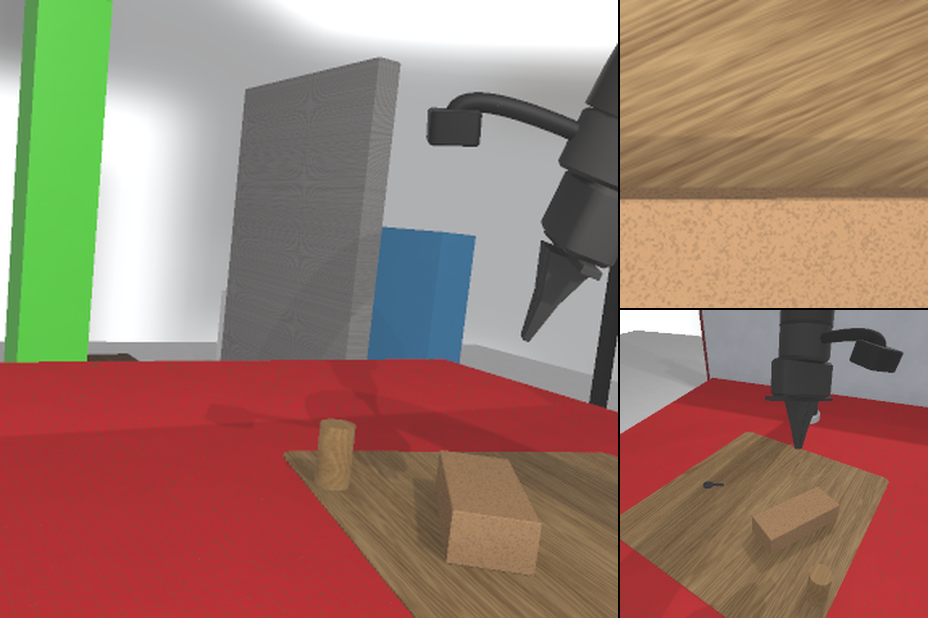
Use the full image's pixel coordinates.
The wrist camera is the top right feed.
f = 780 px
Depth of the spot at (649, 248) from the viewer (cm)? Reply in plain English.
The spot at (649, 248) appears at a camera distance of 25.1 centimeters.
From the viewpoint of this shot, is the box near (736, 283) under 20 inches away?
yes
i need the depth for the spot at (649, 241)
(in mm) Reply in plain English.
In camera coordinates, the spot at (649, 241) has a depth of 251 millimeters.
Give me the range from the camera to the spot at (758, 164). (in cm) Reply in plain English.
Measured from the camera, the spot at (758, 164) is 29.5 centimeters away.
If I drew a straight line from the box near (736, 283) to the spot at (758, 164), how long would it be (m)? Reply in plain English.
Straight-line distance, the box near (736, 283) to the spot at (758, 164): 0.055 meters.
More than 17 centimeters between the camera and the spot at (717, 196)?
yes
